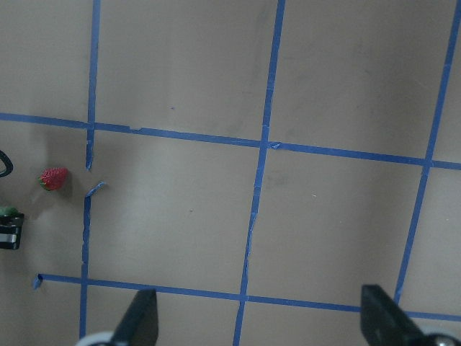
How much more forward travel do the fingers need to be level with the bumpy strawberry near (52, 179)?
about 29.6 cm
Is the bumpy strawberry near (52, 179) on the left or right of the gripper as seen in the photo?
left
